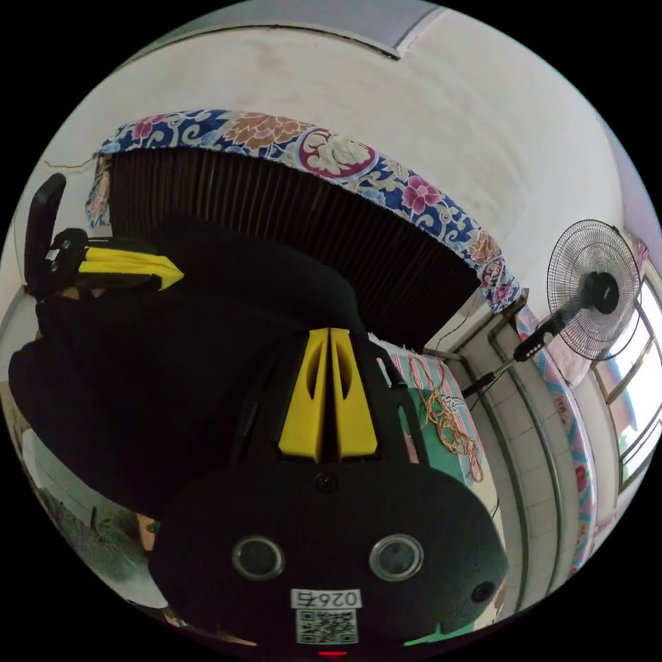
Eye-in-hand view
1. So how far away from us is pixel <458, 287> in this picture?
Approx. 70 cm.
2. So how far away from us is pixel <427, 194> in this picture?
Approx. 45 cm.
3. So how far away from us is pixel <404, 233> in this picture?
Approx. 55 cm.
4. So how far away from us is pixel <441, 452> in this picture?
Approx. 51 cm.
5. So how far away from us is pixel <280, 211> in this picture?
Approx. 48 cm.
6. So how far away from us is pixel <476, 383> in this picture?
Approx. 90 cm.
